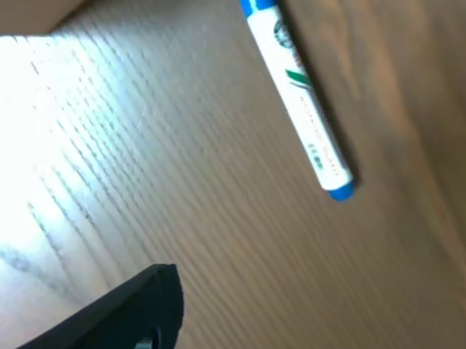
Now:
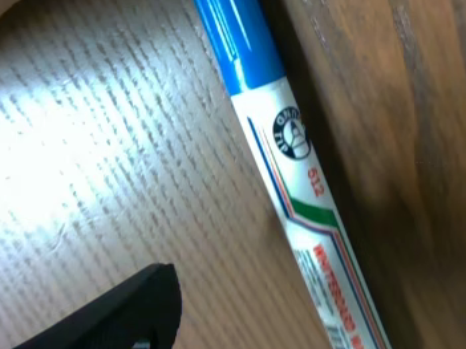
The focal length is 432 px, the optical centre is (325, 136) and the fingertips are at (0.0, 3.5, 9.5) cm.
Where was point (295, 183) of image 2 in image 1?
[286, 60]
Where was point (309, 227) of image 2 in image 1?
[295, 84]
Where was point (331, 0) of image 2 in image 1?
out of view
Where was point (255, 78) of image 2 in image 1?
[261, 5]
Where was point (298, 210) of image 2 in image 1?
[289, 75]
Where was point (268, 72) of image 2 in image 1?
[268, 2]
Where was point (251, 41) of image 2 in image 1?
out of view
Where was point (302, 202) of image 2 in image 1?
[291, 70]
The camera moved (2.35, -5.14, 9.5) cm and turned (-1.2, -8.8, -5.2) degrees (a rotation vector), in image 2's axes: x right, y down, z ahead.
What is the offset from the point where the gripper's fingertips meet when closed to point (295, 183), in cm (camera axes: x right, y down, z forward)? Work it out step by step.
In image 1: (286, 60)
Lens distortion: small
Without the rotation = (286, 60) rotated by (1.2, 8.8, 5.2) degrees = (360, 50)
Disparity in y = 50 - 183 = -133 px
Pixels from centre = 50 - 136 = -86 px
Depth = (focal length × move down - pixels from centre × move ahead) / disparity = (432 × (-5.14) - (-86) × 9.5) / (-133) = (-2220.48 - (-817)) / (-133) = -1403.48 / (-133) = 10.6 cm
Right of the camera = (x - centre x) × depth / focal length = (295 - 325) × 10.6 / 432 = -0.7 cm
Down from the camera = (y - centre y) × depth / focal length = (183 - 136) × 10.6 / 432 = 1.2 cm
Offset = (right, down, depth) - fingertips = (-0.7, 1.2, 10.6) - (0.0, 3.5, 9.5) = (-0.7, -2.3, 1.1) cm
Would the fingertips close on that exact spot? no
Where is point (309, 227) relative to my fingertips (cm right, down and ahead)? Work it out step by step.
In image 1: (295, 84)
Lens distortion: small
Without the rotation = (295, 84) rotated by (1.2, 8.8, 5.2) degrees = (367, 75)
Disparity in y = 75 - 227 = -152 px
Pixels from centre = 75 - 136 = -61 px
Depth = (focal length × move down - pixels from centre × move ahead) / disparity = (432 × (-5.14) - (-61) × 9.5) / (-152) = (-2220.48 - (-579.5)) / (-152) = -1640.98 / (-152) = 10.8 cm
Right of the camera = (x - centre x) × depth / focal length = (309 - 325) × 10.8 / 432 = -0.4 cm
Down from the camera = (y - centre y) × depth / focal length = (227 - 136) × 10.8 / 432 = 2.3 cm
Offset = (right, down, depth) - fingertips = (-0.4, 2.3, 10.8) - (0.0, 3.5, 9.5) = (-0.4, -1.2, 1.3) cm
Would the fingertips close on that exact spot? no
